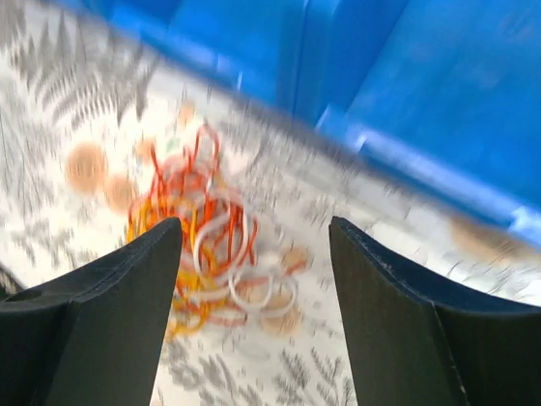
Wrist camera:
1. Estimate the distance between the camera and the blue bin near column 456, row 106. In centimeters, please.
22.8
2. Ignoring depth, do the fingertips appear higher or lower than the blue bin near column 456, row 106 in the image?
lower
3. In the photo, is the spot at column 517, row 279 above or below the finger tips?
below
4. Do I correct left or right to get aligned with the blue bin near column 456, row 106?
right
